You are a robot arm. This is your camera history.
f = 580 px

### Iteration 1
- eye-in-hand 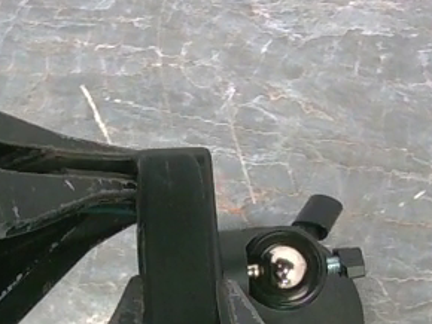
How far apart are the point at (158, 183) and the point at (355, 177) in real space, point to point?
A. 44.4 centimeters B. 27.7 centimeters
B

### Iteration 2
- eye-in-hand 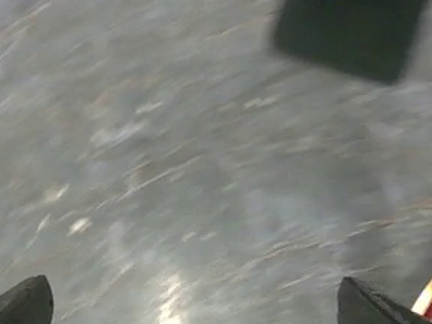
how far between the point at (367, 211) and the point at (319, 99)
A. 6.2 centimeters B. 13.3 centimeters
A
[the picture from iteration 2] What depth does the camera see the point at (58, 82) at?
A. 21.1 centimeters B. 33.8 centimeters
B

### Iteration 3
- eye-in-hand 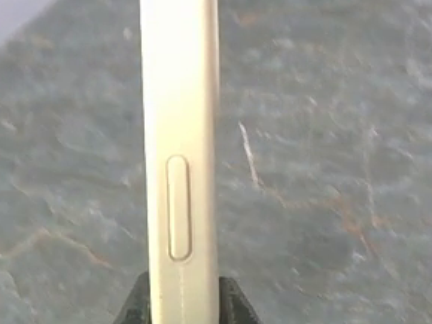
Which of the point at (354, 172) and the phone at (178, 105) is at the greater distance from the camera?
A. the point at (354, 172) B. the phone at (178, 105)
A
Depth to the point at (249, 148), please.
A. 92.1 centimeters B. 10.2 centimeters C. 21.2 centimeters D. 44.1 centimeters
D
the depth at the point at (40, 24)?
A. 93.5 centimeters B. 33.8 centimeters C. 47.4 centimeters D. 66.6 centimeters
D

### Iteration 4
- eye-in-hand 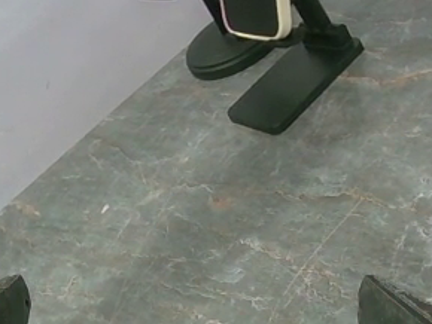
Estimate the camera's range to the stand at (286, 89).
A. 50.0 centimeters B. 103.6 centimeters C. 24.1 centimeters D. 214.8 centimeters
A
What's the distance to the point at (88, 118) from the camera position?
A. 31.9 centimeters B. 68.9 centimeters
B
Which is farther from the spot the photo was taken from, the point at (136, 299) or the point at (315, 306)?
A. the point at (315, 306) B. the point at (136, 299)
B
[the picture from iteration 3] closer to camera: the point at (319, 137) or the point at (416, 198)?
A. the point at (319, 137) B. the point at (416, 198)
B
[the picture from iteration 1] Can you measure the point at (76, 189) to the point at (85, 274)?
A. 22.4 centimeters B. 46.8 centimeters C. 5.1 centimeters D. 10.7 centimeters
A
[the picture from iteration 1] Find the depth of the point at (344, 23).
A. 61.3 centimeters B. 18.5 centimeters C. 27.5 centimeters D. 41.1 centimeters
D
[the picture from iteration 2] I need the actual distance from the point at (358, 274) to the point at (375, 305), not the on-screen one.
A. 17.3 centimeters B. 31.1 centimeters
A
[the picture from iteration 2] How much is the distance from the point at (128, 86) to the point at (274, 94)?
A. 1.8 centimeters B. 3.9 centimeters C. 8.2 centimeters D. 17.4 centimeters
C
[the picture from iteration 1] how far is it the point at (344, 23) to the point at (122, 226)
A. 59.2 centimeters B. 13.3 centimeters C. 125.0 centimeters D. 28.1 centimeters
D
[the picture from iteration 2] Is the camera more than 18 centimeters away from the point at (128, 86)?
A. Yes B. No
A
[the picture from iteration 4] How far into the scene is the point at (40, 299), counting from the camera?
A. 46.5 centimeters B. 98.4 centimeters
A
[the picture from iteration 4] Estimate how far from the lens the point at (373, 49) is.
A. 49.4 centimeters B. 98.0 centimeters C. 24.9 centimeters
A
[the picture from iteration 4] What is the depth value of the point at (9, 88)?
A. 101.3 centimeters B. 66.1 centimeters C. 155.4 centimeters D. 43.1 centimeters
B
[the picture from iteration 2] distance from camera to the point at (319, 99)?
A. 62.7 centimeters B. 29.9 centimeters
B
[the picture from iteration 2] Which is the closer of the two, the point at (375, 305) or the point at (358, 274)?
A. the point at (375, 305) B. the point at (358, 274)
A
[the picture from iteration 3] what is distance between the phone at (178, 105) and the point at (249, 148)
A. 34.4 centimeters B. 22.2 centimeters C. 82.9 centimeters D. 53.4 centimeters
A
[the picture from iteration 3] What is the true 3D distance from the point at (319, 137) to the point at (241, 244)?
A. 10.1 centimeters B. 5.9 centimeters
A
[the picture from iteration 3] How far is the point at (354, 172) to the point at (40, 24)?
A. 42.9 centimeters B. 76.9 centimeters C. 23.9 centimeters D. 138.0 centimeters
A
